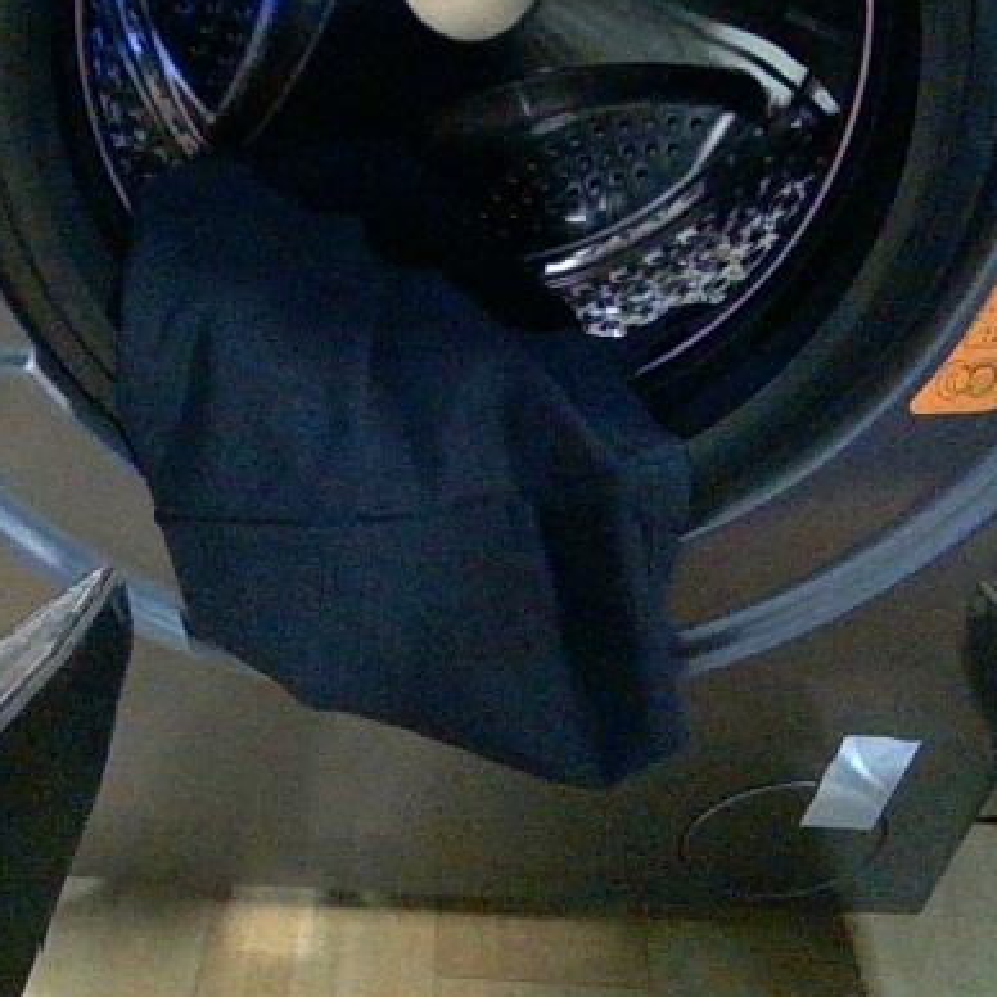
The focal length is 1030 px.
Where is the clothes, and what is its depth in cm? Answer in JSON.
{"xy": [394, 484], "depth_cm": 42.7}
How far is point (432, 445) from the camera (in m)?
0.428
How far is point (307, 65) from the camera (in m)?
0.589
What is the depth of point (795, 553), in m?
0.466
